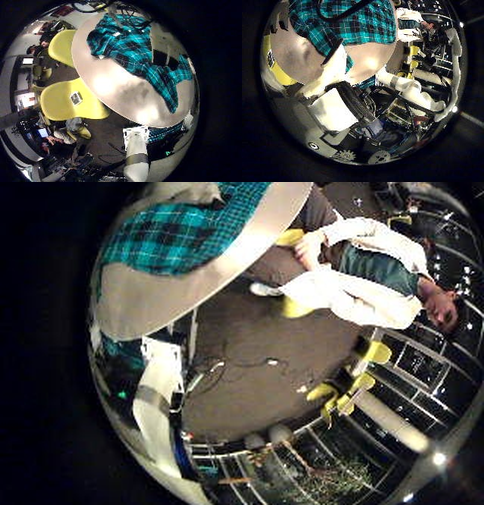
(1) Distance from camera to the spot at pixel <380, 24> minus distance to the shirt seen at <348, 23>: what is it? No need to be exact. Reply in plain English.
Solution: Roughly 0.09 m.
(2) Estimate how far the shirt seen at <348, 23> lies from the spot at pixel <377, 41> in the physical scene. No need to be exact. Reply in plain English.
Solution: Roughly 0.17 m.
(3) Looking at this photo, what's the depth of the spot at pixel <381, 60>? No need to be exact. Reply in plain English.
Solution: Depth: 0.35 m.
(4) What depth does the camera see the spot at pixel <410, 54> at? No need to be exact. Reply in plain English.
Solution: Roughly 2.22 m from the viewpoint.
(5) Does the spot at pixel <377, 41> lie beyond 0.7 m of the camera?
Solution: No.
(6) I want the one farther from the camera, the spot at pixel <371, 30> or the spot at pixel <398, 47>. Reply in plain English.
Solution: Probably the spot at pixel <398, 47>.
